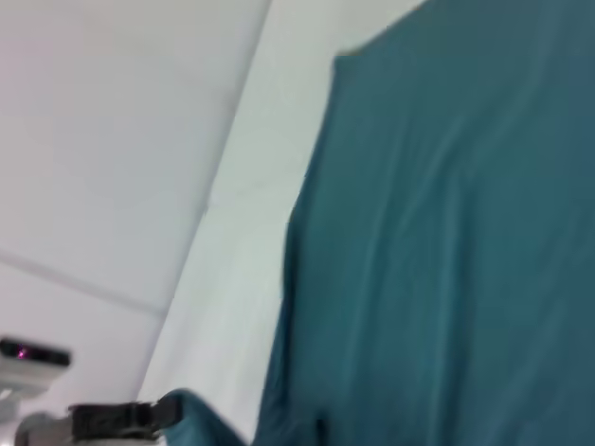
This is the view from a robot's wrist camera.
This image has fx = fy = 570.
does the camera sit more than 200 millimeters from pixel column 457, row 196
Return a boolean. True
depth from camera for pixel column 405, row 321
Use a full sentence. Pixel column 405, row 321 appears at a camera distance of 443 millimeters.
I'd like the distance from the camera to pixel column 326, row 211. Use a full sentence. Pixel column 326, row 211 appears at a camera distance of 613 millimeters.
What depth would a depth sensor at the camera report for pixel column 537, row 60? Use a full sentence. The camera's distance to pixel column 537, row 60 comes out to 436 millimeters.
